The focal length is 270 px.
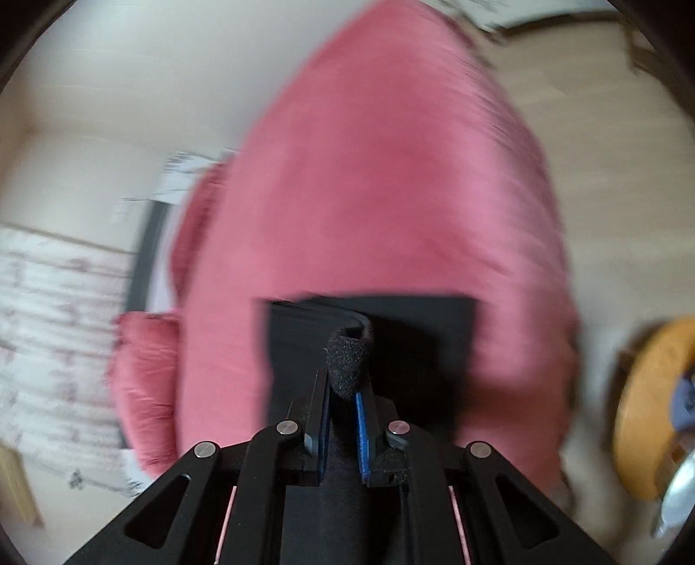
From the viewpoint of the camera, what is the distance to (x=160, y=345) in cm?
96.6

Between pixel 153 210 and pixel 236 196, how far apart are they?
5.091 feet

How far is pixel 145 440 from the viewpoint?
0.839 m

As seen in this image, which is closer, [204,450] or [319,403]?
[204,450]

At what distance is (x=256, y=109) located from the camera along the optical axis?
49.41 inches

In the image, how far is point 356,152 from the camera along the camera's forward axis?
0.800 ft

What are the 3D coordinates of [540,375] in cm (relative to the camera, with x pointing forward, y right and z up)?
(12.3, 11.9, -4.5)

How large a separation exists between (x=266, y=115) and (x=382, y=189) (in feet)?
2.465

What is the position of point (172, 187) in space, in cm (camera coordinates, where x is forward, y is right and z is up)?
(164.7, -134.6, 90.4)

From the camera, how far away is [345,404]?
10.1cm

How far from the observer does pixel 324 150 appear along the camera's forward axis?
29.8cm

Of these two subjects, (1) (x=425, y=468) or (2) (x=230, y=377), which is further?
(2) (x=230, y=377)

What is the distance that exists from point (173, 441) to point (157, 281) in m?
1.129

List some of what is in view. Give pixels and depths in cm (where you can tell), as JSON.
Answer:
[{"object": "garment", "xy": [417, 330]}, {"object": "bed", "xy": [382, 183], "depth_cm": 20.7}, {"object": "yellow round stool", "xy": [652, 404]}]

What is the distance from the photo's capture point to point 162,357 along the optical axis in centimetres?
95.5

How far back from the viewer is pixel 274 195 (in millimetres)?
392

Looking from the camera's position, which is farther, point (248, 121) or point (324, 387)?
point (248, 121)

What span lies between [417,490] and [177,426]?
130.8 cm
